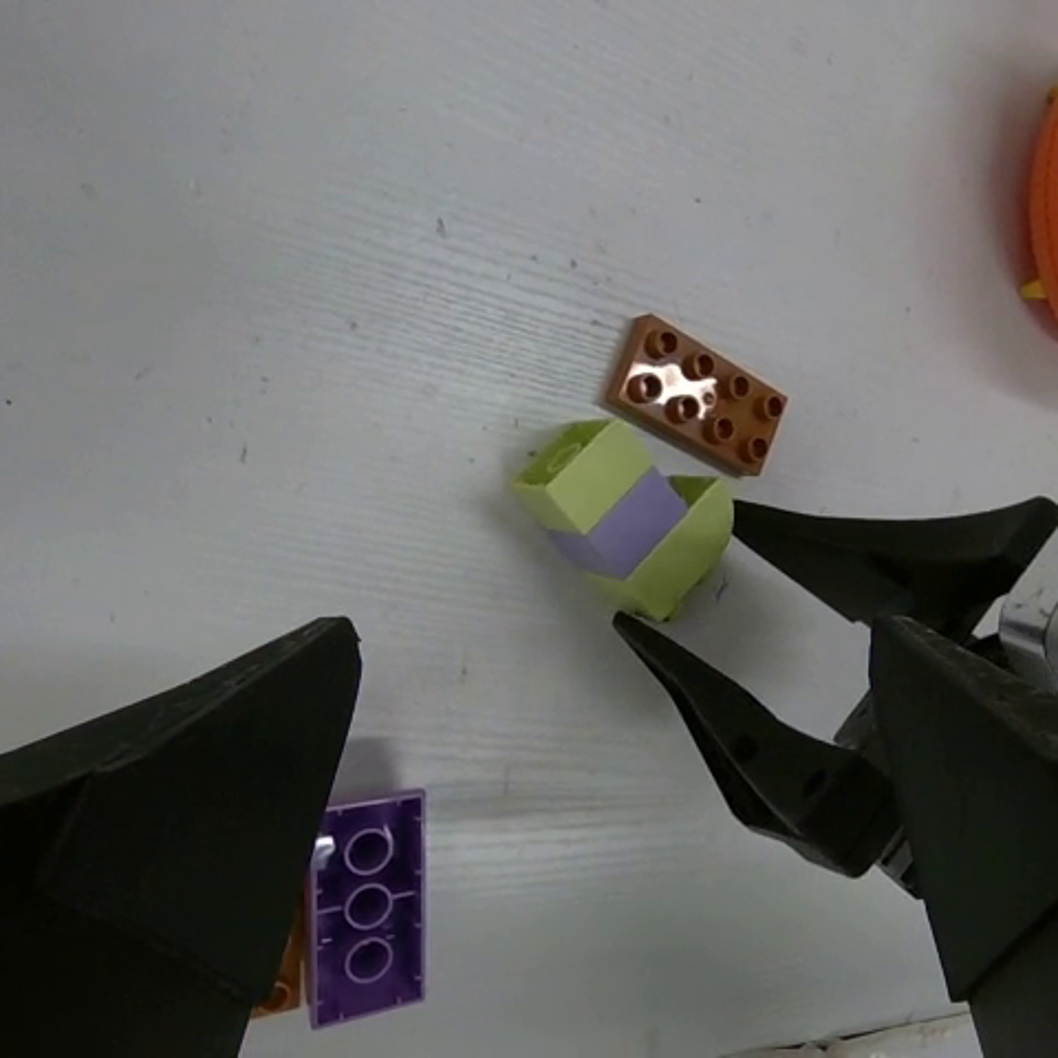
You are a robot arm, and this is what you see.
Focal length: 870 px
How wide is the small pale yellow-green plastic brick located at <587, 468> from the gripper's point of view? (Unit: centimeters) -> 4.1 cm.
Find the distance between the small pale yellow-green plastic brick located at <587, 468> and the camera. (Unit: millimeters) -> 256 mm.
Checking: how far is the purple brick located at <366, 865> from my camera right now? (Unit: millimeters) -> 240 mm.
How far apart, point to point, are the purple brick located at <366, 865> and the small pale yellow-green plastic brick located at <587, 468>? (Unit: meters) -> 0.129 m.
